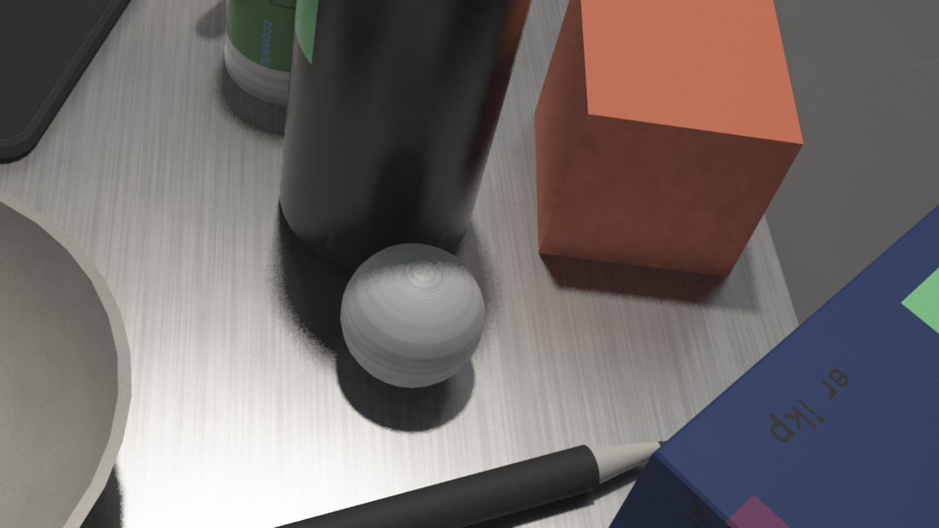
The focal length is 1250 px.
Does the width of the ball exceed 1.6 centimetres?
Yes.
